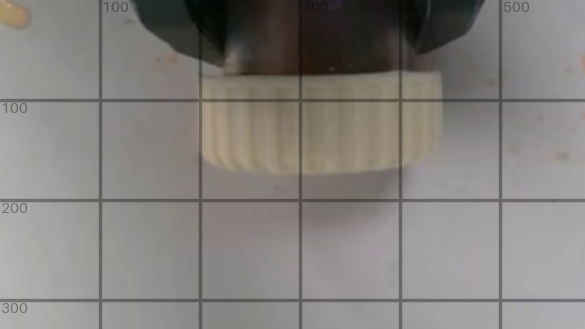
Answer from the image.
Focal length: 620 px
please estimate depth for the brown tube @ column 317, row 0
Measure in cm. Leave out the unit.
7.8
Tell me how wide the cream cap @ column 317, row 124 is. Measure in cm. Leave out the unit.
1.3
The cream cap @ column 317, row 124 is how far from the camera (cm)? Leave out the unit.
7.8
